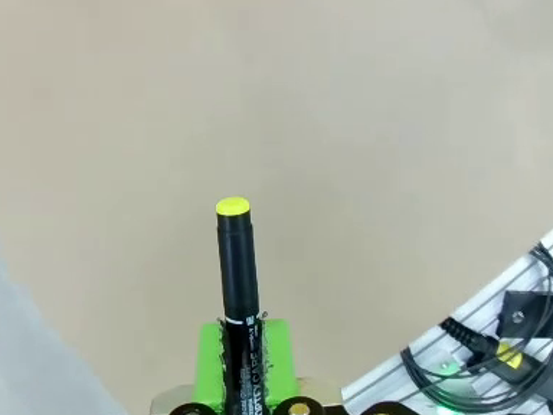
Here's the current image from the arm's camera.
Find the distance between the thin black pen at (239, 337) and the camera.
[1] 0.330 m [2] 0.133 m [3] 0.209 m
2
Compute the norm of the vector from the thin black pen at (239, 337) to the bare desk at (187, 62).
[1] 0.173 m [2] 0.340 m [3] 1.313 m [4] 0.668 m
2
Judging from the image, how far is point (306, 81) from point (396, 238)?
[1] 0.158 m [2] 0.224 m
1
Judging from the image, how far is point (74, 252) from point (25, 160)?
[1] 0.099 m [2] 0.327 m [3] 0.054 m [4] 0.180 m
1
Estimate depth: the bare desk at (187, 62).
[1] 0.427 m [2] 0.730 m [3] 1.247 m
1
